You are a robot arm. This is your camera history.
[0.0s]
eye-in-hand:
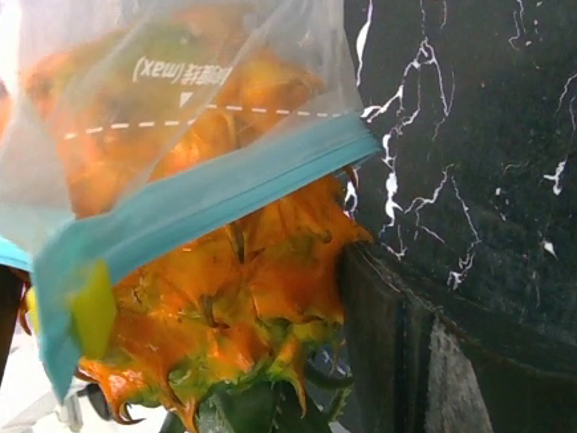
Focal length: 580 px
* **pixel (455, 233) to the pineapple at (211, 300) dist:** 8.9 inches.
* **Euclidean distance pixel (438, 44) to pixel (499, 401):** 9.8 inches.
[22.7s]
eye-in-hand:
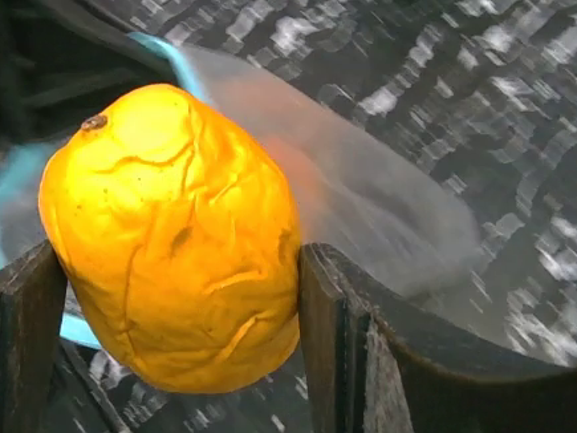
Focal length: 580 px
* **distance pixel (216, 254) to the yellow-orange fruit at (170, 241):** 0.4 inches.
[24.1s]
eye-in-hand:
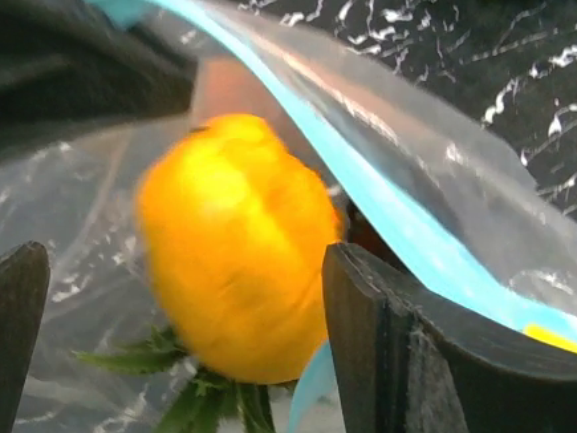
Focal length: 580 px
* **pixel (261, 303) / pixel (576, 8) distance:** 15.3 inches.
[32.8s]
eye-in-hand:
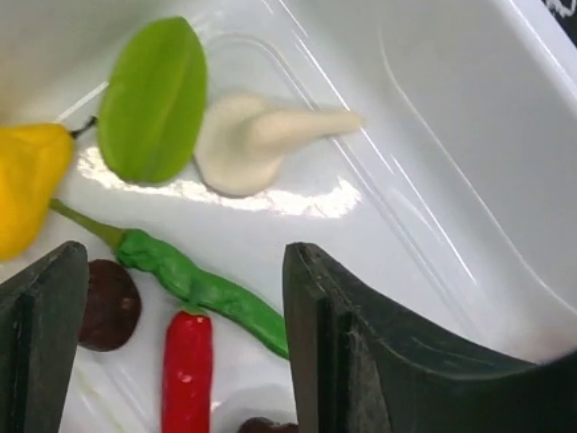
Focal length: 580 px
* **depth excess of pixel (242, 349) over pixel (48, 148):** 2.0 inches.
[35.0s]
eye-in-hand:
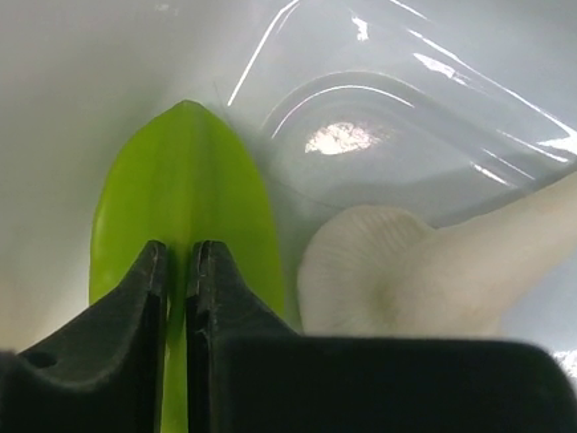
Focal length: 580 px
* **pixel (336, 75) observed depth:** 6.9 inches.
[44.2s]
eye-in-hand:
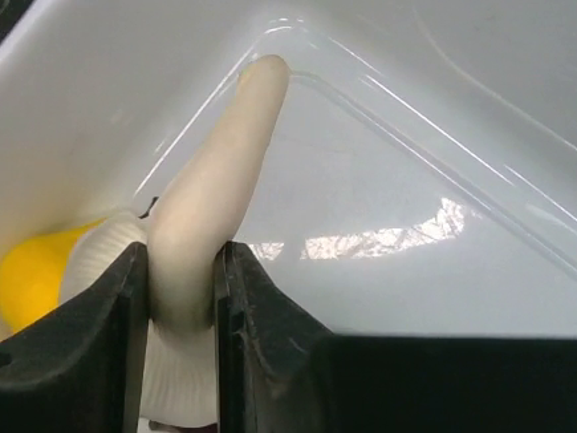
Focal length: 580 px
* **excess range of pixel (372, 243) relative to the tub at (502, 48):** 2.5 inches.
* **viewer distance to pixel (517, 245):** 12.8 inches.
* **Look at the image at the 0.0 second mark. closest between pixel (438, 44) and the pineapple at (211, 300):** The pineapple at (211, 300).
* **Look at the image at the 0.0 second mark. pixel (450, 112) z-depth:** 12.0 inches.
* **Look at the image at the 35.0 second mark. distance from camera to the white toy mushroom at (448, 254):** 5.7 inches.
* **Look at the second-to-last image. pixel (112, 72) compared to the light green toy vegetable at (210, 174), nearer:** The light green toy vegetable at (210, 174).
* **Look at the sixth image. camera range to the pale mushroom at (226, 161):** 5.6 inches.
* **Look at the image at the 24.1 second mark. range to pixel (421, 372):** 3.5 inches.
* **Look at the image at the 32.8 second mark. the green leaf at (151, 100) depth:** 11.8 inches.
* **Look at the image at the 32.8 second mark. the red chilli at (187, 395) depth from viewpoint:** 12.8 inches.
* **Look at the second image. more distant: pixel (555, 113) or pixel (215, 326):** Pixel (555, 113).
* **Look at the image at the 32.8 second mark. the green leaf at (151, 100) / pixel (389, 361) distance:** 10.1 inches.
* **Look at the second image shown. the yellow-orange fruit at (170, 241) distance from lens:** 4.7 inches.
